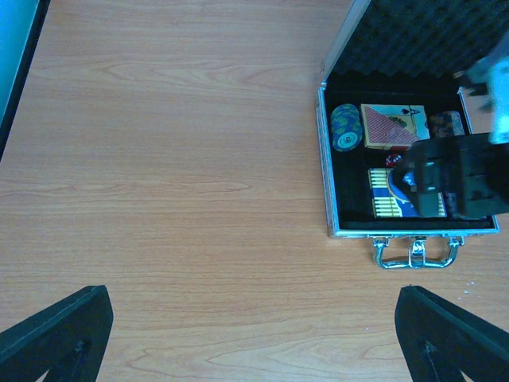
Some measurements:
Input: Before grasping, in my camera's picture, do I need to go up or down to point straight at the lid @ column 390, row 37? Format: JSON
Output: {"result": "up"}
Input: How far does the handle @ column 417, row 260 sit to either side of the jaws? (in cm) Format: JSON Count left as positive.
Output: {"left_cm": -20}
Input: What is the remaining forward travel for the fingers to reach the case @ column 398, row 52? (in cm) Format: JSON
Output: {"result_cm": 34}
Input: how far ahead along the gripper direction is the handle @ column 417, row 260
(in cm) Format: JSON
Output: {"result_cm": 24}
Input: How should the TCP move vertically in its camera image, up or down, to point straight at the case @ column 398, row 52? Format: JSON
Output: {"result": "up"}
Input: What's the sideways correction so the jaws line up with the lid @ column 390, row 37? (in cm) Format: JSON Use signs: + is left.
Output: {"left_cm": -16}
Input: In which lateral direction, left or right, does the case @ column 398, row 52 sit relative to the gripper? Format: JSON
Output: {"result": "right"}
